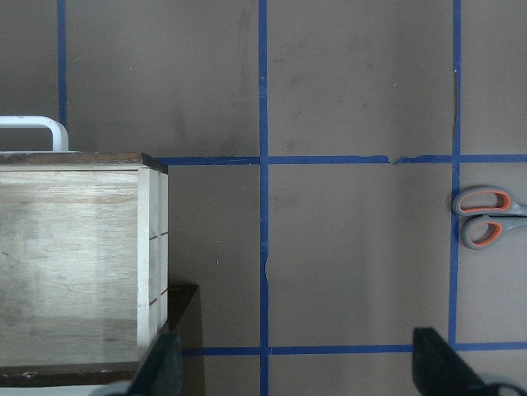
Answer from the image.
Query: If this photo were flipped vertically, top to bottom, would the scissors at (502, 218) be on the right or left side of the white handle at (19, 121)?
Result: right
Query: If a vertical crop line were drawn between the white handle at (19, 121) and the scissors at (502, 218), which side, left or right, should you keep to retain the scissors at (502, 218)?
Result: right
